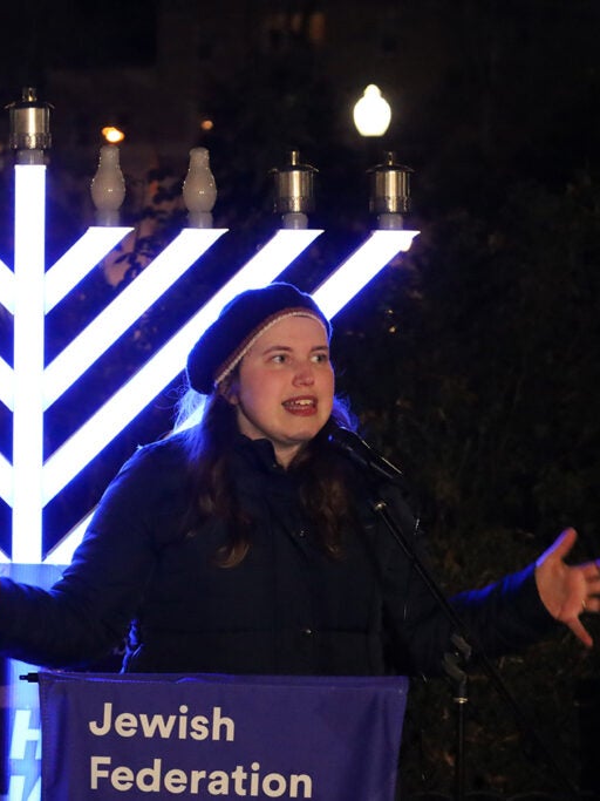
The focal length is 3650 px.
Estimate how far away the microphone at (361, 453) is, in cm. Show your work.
Edge pixels: (330, 427), (398, 482)
Real size across the line of sight ≈ 16.2 cm
Size in the image = √((398 - 330)² + (482 - 427)²) = 87 px
Distance from the camera = focal length × real size / size in the image = 3650 × 16.2 / 87 = 679.7 cm
